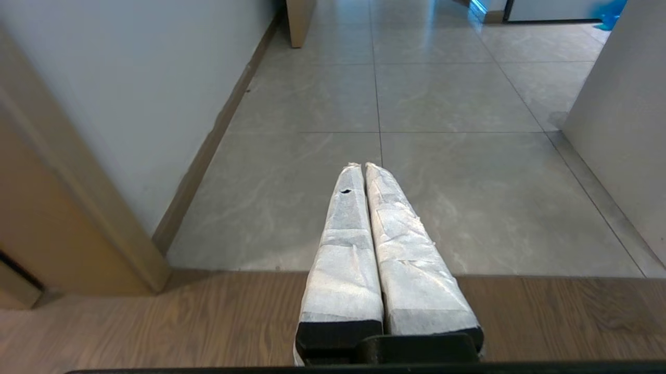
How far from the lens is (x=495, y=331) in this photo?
0.736 metres

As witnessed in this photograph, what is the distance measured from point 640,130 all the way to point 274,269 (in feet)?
3.412

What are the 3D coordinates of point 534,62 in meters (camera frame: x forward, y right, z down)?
(1.687, 1.016, -0.666)

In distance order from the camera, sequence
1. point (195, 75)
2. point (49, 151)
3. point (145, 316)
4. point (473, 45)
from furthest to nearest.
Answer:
point (473, 45), point (195, 75), point (145, 316), point (49, 151)

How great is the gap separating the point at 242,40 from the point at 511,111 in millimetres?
1217

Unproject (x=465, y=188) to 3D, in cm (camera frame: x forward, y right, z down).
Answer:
(105.7, 41.6, -1.8)

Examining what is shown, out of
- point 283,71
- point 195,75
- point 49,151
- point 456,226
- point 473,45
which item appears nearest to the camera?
point 49,151

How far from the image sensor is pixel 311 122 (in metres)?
1.361

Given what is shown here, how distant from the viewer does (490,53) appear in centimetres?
178.1

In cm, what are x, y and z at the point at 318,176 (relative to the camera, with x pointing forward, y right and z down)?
(112.3, -4.6, -5.6)

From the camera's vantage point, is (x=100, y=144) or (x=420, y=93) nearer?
(x=100, y=144)

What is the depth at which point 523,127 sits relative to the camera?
128.6 centimetres

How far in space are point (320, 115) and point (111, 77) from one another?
799 millimetres

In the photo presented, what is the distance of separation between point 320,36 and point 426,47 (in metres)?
0.638

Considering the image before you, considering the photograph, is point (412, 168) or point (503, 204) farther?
point (412, 168)

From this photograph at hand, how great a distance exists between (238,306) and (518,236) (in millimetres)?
753

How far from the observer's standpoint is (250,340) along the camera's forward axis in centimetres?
74.6

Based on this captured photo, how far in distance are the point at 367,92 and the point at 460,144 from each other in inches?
20.02

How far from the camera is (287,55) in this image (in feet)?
6.085

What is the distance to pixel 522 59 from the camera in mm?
1712

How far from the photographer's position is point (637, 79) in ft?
2.974

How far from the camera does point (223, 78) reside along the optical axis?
135.3 cm

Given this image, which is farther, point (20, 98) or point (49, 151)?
point (49, 151)
